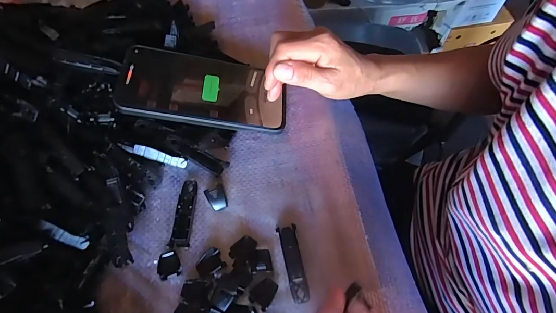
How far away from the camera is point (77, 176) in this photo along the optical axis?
0.30 m

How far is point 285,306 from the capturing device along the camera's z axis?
0.27 metres

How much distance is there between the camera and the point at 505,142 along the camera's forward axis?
0.23 meters

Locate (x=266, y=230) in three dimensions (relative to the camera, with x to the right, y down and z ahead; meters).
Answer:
(-0.011, 0.068, 0.301)

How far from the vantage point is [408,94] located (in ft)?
1.22

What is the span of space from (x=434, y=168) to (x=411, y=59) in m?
0.19

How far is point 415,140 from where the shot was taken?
0.62 m

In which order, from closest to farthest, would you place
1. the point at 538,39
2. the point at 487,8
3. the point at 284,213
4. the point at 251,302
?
1. the point at 538,39
2. the point at 251,302
3. the point at 284,213
4. the point at 487,8

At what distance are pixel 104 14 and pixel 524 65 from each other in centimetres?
43.2

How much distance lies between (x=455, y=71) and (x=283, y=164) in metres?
0.22

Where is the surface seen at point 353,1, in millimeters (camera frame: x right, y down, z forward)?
(180, -369, 785)

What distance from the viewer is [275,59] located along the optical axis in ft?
0.99

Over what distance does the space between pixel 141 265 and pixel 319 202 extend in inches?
6.60

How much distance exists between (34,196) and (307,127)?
247 mm

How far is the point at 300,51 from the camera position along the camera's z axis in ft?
0.99

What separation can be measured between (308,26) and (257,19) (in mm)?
66

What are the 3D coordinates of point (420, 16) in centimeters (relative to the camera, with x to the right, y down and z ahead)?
(36.9, -36.3, 85.3)

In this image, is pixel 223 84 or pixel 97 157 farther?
pixel 223 84

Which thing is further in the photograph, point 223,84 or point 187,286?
point 223,84

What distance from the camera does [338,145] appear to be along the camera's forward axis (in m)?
0.34

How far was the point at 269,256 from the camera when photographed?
0.952 feet

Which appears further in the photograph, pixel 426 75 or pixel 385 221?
pixel 426 75

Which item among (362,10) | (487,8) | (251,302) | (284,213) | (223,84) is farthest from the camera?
(487,8)
